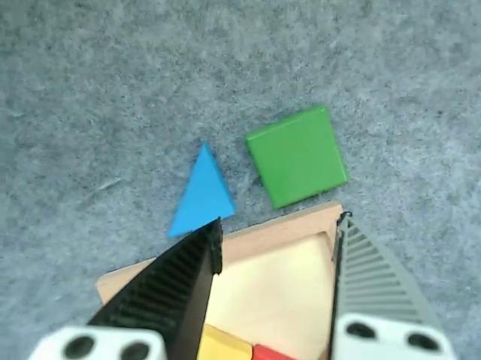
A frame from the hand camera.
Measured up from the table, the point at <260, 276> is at 0 mm.
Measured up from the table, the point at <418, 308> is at 83 mm.
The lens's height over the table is 153 mm.
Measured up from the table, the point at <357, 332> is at 89 mm.
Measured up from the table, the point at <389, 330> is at 89 mm.
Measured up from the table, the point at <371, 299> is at 79 mm.
